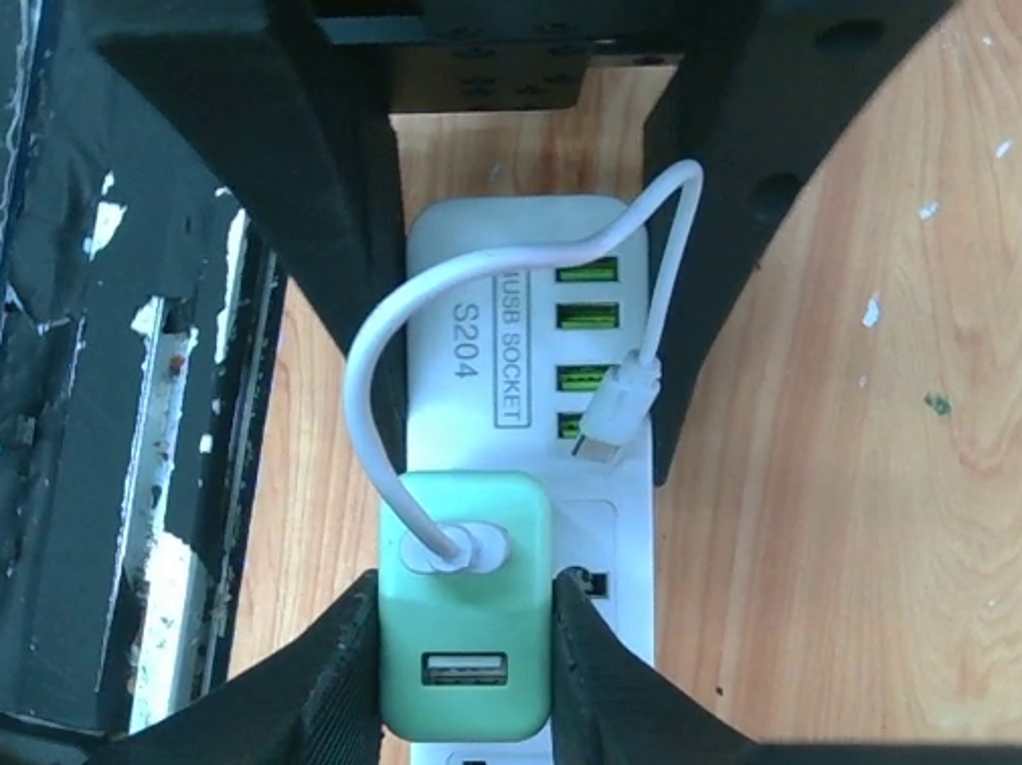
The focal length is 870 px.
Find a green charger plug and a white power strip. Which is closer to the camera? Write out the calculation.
Green charger plug: at (466, 622), depth ≈ 12.6 cm
White power strip: at (496, 349), depth ≈ 17.3 cm
Depths: 12.6 < 17.3
Answer: green charger plug
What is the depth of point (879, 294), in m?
0.20
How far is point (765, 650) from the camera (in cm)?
19.8
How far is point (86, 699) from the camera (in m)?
0.22
